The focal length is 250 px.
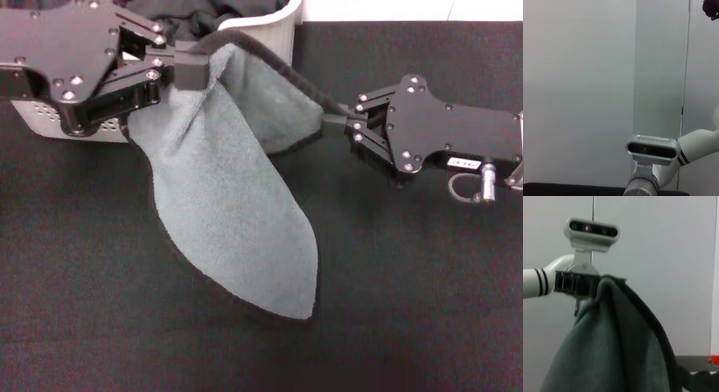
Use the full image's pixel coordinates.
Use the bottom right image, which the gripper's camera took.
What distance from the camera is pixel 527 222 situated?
0.697 m

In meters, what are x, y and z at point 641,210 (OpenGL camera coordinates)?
(0.063, 0.263, -0.788)

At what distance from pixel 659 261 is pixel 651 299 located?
12.6cm

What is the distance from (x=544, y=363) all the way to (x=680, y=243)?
563mm

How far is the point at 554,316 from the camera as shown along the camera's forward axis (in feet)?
2.330

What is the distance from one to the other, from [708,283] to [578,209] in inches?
19.31

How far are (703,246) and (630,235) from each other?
262 mm

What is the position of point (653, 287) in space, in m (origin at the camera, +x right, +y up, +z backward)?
(0.103, 0.022, -0.798)

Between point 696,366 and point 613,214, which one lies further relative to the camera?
point 613,214

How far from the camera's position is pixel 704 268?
0.853 m

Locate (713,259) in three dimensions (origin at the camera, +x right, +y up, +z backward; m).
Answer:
(0.313, 0.119, -0.863)

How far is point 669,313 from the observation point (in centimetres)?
81.3

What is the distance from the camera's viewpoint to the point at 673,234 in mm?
821

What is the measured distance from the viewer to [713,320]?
0.854 m

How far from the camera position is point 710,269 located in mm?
860

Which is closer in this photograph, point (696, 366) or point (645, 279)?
point (696, 366)

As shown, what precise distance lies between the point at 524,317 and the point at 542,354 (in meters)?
0.115

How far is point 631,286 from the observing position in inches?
30.59

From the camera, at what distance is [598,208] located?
0.749m

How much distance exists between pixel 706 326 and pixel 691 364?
0.310m
